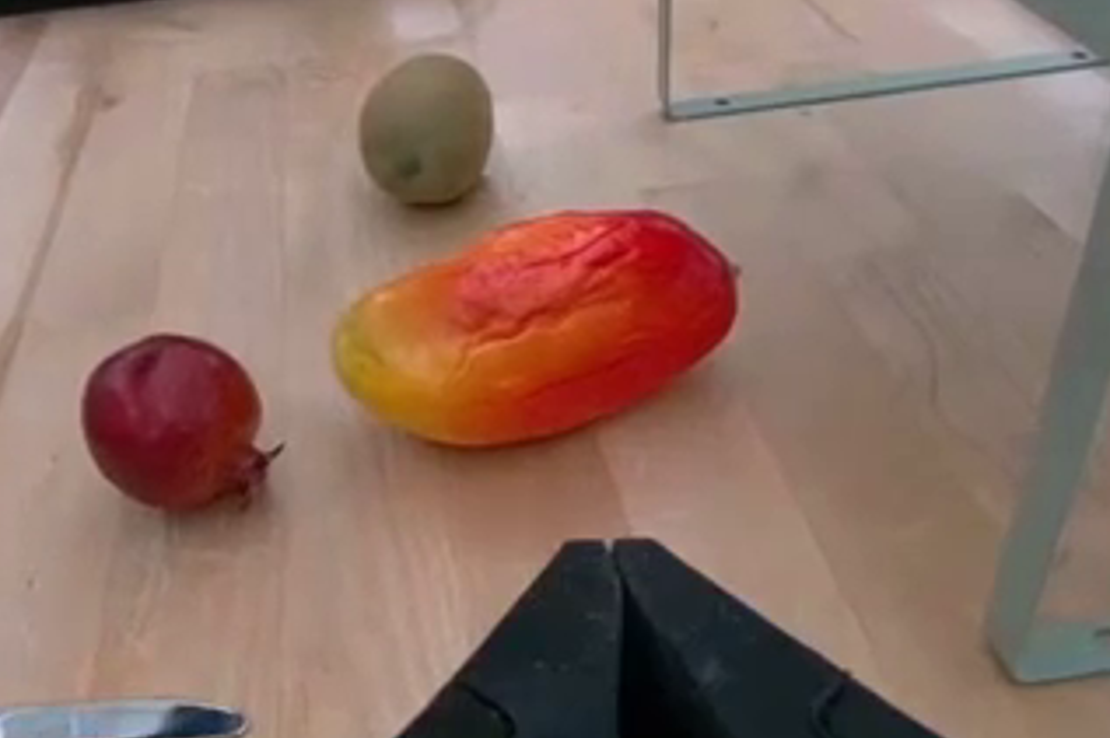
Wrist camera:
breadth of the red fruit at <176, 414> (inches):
1.9
